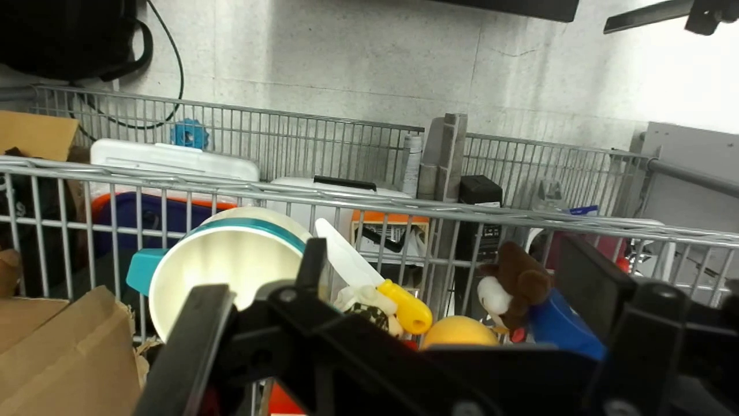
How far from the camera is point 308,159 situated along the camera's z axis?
3.278 feet

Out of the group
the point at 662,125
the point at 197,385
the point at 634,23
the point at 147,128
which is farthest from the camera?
the point at 147,128

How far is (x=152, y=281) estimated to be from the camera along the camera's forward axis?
29.6cm

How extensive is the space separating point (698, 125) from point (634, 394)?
1.289 metres

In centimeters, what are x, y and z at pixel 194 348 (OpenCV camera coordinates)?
(-3.8, 3.1, 9.3)

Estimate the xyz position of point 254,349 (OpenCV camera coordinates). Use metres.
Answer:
(-0.030, 0.037, 0.112)

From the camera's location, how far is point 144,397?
0.262 feet

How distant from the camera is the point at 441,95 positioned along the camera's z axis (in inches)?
40.80

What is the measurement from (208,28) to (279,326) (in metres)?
1.052

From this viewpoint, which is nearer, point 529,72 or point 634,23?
point 634,23

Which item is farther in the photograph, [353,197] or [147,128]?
[147,128]

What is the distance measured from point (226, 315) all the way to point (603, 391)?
0.082 metres

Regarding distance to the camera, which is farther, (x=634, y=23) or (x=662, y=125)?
(x=662, y=125)

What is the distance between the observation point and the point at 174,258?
0.970ft

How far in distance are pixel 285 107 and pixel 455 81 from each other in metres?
0.420

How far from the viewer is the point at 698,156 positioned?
0.849 metres

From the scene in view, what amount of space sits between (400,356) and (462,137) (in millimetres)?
850

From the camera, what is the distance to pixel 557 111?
41.40 inches

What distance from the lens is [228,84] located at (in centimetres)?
102.6

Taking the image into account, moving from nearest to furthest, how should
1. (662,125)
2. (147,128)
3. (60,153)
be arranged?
(60,153)
(662,125)
(147,128)

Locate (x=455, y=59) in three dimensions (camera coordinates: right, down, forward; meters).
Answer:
(0.207, -0.355, 1.014)

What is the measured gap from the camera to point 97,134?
1.050 metres

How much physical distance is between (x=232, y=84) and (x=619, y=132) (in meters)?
0.967
